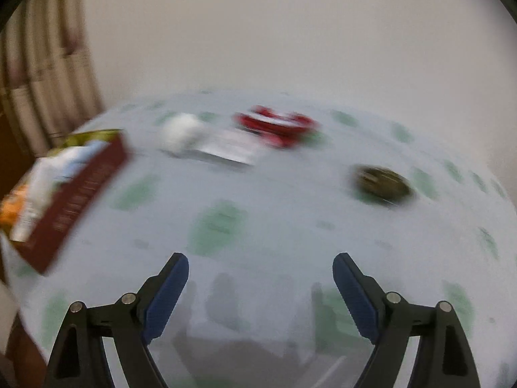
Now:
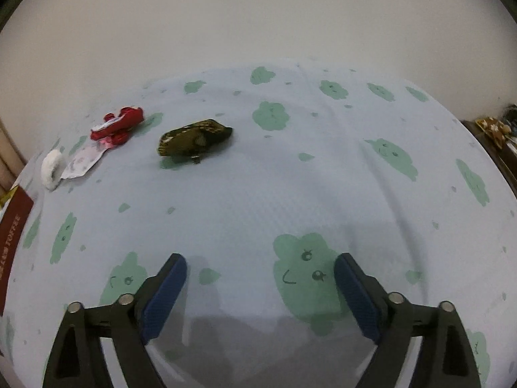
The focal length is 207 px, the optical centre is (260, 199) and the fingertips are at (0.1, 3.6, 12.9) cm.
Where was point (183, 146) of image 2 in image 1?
[385, 190]
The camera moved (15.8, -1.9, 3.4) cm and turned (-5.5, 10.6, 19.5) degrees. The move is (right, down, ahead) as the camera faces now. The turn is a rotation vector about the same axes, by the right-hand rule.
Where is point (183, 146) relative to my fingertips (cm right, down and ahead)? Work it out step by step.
Same point in image 1: (385, 190)
Lens distortion: too large to triangulate
Estimated depth: about 17.5 cm
Right of the camera: about -7.0 cm
Down from the camera: about -4.8 cm
Offset = (right, down, depth) - fingertips = (-7.0, -4.8, 17.5) - (0.1, 3.6, 12.9) = (-7.1, -8.4, 4.6) cm
Between the fingers? no
